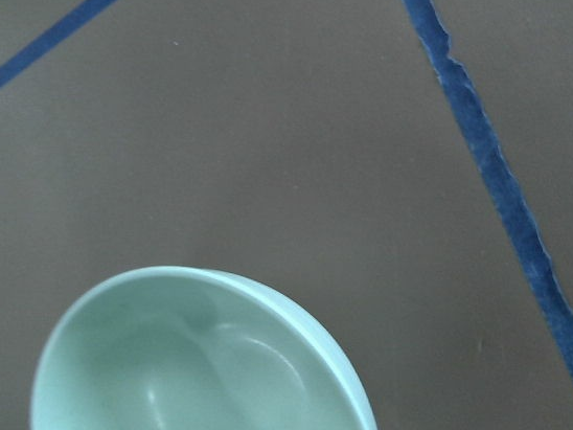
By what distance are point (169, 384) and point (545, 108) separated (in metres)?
0.184

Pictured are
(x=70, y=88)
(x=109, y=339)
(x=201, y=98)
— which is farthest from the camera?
(x=70, y=88)

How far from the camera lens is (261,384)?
20.2 cm

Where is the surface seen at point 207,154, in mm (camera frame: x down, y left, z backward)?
(-27, 35, -214)

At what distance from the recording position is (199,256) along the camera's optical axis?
8.61 inches

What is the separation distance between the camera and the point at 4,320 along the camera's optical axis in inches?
10.50

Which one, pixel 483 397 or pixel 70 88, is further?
pixel 70 88

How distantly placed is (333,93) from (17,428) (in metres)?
0.249

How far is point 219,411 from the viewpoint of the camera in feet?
0.685

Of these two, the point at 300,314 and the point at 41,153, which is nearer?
the point at 300,314

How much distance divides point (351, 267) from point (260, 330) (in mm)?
45

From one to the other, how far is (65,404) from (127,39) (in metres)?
0.161

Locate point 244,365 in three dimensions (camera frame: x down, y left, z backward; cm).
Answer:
(6.3, 1.8, -20.4)

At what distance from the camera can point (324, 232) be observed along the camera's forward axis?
196 mm

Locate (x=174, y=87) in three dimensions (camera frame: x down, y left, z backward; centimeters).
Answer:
(-5.8, 5.1, -21.8)

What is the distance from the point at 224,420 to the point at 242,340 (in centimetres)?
3.7

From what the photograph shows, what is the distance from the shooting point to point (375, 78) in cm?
18.5

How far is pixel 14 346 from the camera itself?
265 millimetres

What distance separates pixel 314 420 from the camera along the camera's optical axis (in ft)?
0.642

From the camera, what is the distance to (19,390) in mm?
266

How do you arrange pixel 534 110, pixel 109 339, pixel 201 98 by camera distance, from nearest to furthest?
pixel 534 110
pixel 109 339
pixel 201 98

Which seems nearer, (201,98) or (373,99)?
(373,99)

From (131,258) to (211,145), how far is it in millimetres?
69
